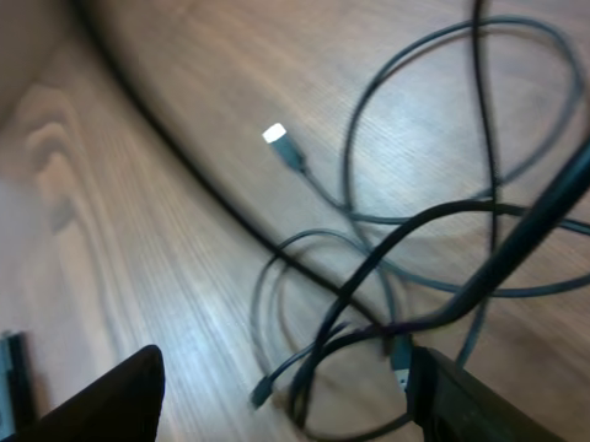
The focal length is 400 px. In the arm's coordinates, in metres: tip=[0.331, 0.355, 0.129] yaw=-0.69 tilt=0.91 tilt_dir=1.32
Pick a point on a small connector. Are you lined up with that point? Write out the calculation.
Small connector: at (275, 135)
Where the gripper would land if lowered straight down: (420, 371)
Offset right in the picture ≈ -0.087 m
Offset up in the picture ≈ 0.165 m
Picture right, in the arm's axes = (cos(yaw), sin(yaw)) = (cos(-0.69), sin(-0.69)) = (0.771, -0.637)
Picture up, in the arm's axes = (-sin(yaw), cos(yaw)) = (0.637, 0.771)
Move = offset right × picture right + offset up × picture up = -0.087 × (0.771, -0.637) + 0.165 × (0.637, 0.771) = (0.038, 0.183) m
New position = tip + move = (0.331, 0.355) + (0.038, 0.183) = (0.369, 0.538) m
Length of the move = √(0.038² + 0.183²) = 0.187 m
Lined up (within 0.02 m)? 0.187 ≥ 0.02, so no
